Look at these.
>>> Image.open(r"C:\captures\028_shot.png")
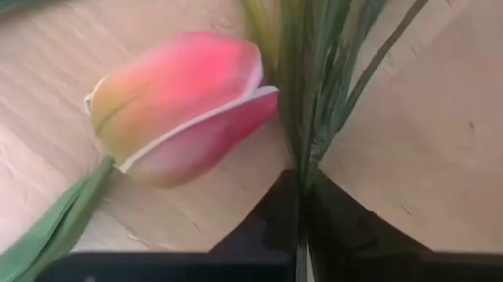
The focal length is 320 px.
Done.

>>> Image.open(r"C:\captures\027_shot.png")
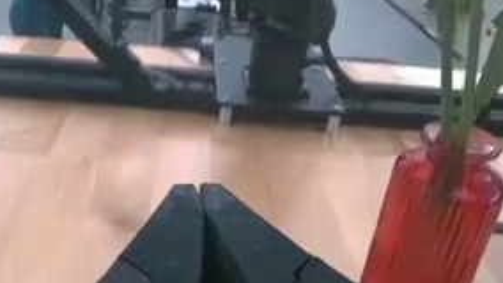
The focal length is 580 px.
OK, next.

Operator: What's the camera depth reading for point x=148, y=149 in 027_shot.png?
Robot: about 50 cm
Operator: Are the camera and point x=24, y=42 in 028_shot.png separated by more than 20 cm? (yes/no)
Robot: no
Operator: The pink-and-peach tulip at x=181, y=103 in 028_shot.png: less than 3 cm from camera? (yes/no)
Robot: no
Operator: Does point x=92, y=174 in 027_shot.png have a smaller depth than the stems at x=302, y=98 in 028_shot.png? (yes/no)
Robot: no
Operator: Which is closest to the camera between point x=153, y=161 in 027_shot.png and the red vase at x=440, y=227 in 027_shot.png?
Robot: the red vase at x=440, y=227 in 027_shot.png
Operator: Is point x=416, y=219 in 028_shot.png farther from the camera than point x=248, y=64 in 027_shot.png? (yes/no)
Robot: no
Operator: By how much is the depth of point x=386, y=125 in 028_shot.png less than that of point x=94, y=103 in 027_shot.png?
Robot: 46 cm
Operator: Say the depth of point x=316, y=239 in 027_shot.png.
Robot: about 42 cm
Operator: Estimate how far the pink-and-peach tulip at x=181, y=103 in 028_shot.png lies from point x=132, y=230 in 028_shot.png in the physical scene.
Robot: about 6 cm
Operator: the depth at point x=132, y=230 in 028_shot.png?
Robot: about 11 cm
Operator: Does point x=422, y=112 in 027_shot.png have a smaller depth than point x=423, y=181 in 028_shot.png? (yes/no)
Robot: no
